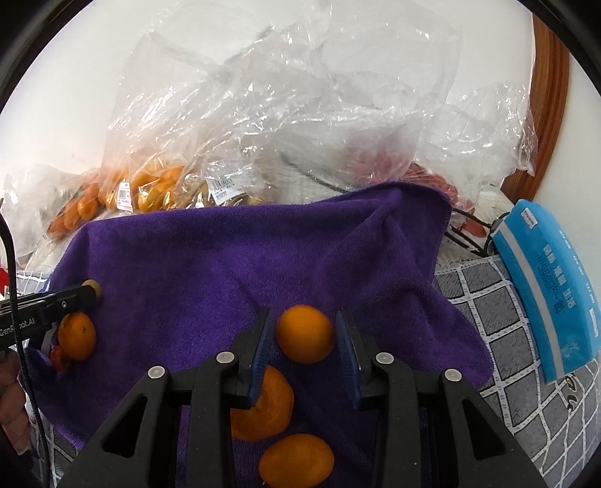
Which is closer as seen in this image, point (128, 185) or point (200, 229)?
point (200, 229)

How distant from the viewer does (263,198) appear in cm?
20.5

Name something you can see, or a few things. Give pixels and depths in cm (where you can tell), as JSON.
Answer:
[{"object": "blue tissue pack", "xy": [551, 293]}, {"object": "grey checked cloth", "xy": [507, 338]}, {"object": "small orange", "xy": [305, 335], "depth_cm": 11.2}, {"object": "towel", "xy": [225, 263], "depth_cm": 17.7}]

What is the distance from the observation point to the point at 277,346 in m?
0.130

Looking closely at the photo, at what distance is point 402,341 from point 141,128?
1.094ft

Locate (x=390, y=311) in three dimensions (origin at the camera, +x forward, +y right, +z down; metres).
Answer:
(0.127, 0.051, 0.033)

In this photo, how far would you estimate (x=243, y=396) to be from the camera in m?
0.063

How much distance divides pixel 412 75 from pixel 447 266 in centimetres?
14.9

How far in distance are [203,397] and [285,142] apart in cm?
17.9

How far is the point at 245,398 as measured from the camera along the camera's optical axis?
0.208ft

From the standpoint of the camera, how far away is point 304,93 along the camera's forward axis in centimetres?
14.3

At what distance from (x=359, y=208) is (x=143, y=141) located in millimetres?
264

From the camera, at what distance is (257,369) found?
0.245 feet

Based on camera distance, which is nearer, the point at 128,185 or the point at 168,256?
the point at 168,256

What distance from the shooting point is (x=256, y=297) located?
15.6 cm

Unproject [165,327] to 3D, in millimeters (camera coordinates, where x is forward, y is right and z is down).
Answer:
(141, -101, 53)

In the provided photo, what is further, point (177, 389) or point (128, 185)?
point (128, 185)

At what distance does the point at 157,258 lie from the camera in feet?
0.595
